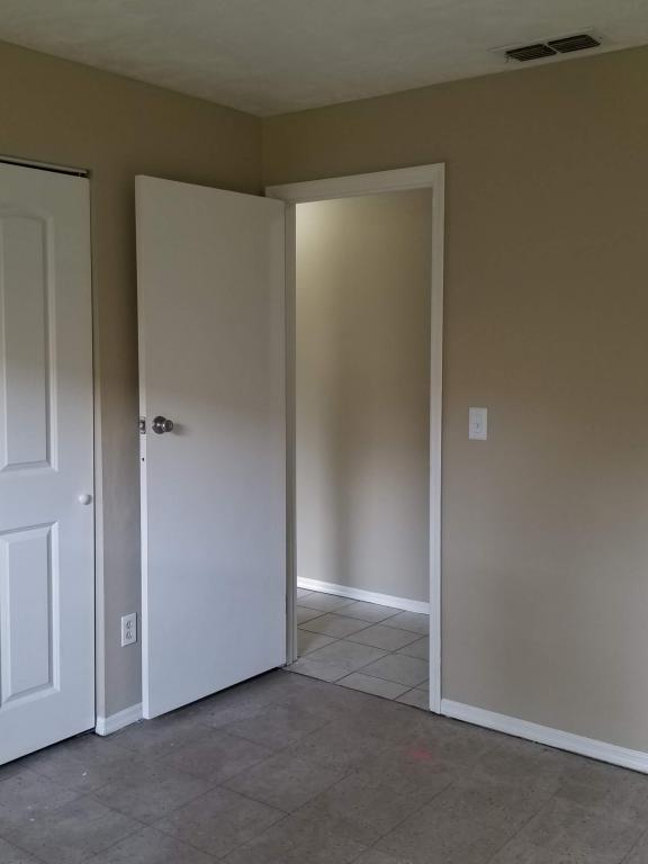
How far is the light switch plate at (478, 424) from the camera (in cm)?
321.9
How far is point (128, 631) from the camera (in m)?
3.295
